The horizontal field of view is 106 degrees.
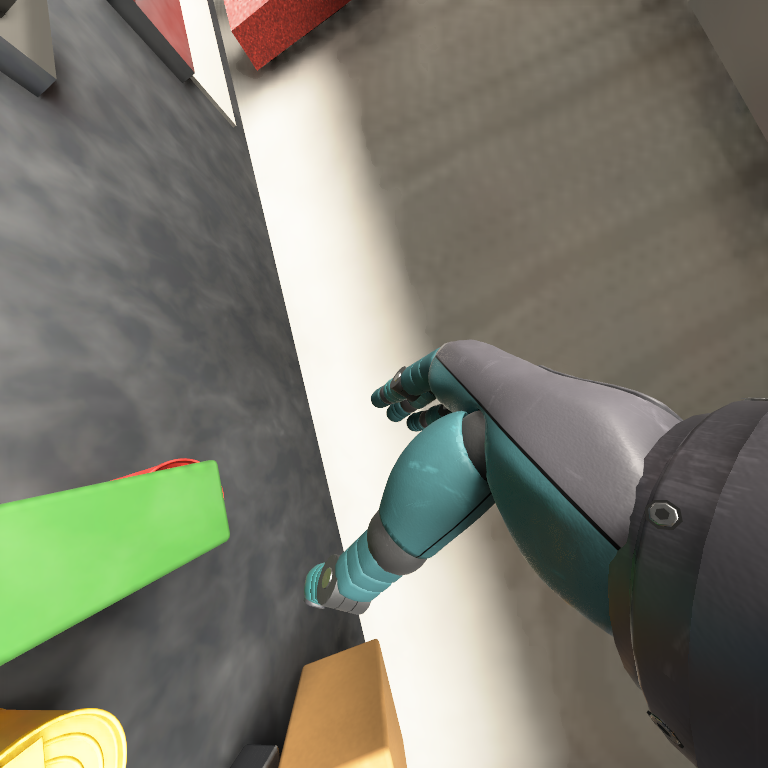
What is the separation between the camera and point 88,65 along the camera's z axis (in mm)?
341

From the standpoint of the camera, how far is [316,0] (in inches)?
24.91

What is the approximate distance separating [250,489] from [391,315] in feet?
1.36

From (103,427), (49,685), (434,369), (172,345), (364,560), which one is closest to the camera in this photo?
(364,560)

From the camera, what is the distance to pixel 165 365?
1.040 feet

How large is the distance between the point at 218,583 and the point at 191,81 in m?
0.81

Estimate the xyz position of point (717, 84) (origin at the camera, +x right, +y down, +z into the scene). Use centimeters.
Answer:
(54.1, -48.5, 46.7)

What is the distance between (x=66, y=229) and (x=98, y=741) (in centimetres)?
37.5

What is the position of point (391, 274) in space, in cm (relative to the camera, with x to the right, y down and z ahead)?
(1.6, -23.4, 61.7)

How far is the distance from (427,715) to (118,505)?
2.374ft

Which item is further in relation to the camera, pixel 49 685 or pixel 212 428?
pixel 212 428

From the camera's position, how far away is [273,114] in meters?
0.74

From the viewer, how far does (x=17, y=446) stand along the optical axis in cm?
20.0

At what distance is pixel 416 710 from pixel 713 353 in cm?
80.6

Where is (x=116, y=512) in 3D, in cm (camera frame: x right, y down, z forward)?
(-11.8, 5.7, 12.7)

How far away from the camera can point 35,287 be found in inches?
9.23

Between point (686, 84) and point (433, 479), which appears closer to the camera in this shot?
point (433, 479)

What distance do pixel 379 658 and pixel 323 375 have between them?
481 millimetres

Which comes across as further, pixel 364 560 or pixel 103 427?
pixel 103 427

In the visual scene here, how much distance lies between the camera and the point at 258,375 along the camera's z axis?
0.45 m

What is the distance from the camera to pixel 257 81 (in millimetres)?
769

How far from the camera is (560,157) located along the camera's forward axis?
0.53 m

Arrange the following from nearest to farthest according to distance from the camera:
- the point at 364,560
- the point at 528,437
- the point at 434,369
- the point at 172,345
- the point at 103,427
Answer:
the point at 528,437 → the point at 364,560 → the point at 434,369 → the point at 103,427 → the point at 172,345
